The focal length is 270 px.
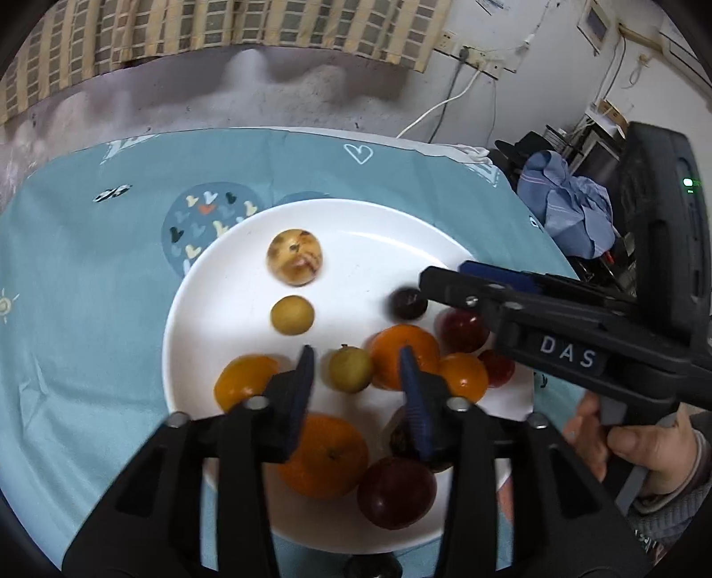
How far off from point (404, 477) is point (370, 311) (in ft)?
0.400

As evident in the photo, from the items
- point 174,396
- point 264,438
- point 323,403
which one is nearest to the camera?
point 264,438

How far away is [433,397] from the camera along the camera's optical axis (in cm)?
8.1

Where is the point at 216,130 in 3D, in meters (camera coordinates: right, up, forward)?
(-0.194, 0.212, 0.302)

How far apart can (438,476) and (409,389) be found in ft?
0.339

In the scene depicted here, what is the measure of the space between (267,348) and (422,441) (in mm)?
122

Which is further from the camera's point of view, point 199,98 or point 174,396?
point 199,98

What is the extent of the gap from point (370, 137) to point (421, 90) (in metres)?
0.586

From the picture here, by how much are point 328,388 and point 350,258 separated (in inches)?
4.14

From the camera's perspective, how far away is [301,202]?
21.3cm

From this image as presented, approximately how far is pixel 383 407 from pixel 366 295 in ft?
0.282

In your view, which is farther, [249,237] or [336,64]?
[336,64]

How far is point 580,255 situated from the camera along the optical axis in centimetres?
65.4

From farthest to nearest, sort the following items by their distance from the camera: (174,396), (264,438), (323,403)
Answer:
(323,403), (174,396), (264,438)

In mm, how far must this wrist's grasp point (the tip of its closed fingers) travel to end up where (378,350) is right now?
31

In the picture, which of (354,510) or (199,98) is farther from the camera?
(199,98)

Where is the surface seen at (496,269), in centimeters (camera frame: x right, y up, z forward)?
(9.3, 0.8, 16.4)

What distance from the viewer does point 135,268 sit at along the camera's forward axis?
0.539 feet

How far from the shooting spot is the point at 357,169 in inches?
12.74

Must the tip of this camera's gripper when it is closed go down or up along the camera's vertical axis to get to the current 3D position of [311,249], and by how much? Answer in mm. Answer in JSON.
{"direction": "up", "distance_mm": 57}

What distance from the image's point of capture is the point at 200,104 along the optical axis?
581 millimetres

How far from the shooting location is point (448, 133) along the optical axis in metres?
0.910

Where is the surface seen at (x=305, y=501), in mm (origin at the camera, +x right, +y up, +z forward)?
(-26, -116, 108)

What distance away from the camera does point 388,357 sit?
0.502ft

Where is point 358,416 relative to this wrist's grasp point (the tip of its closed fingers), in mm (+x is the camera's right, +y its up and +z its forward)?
(2, -49, 25)

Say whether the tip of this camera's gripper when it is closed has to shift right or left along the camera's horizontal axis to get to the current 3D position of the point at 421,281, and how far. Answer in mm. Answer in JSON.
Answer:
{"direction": "right", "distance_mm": 36}

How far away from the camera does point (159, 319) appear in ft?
0.502
